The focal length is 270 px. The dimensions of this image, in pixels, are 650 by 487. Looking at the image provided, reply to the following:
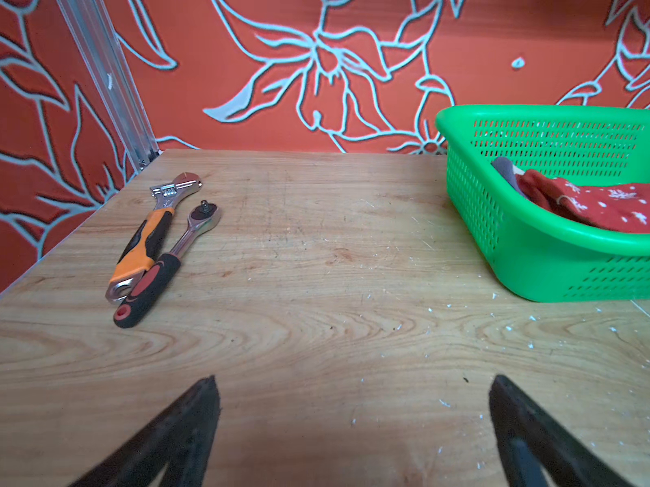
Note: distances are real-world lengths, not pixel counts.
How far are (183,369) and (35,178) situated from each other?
1.009 ft

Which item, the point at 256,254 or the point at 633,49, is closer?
the point at 256,254

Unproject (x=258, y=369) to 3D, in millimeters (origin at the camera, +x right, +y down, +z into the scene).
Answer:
(-45, 82, 198)

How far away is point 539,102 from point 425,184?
0.892ft

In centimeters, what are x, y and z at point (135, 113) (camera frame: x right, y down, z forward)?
(-29.7, -19.5, 45.7)

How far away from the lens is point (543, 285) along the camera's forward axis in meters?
0.209

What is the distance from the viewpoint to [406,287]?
0.246 metres

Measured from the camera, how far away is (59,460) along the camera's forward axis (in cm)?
16.6

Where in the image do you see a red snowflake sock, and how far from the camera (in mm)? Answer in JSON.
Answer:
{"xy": [646, 208], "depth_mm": 205}

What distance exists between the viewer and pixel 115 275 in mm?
252

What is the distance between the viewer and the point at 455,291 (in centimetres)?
24.1

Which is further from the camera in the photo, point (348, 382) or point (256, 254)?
point (256, 254)

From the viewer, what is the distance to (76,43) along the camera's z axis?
0.379m

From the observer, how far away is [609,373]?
7.16 inches

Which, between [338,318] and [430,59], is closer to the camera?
[338,318]

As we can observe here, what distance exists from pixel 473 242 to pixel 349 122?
0.283 m

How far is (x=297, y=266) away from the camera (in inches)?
10.64

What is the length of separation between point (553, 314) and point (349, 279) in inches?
7.02
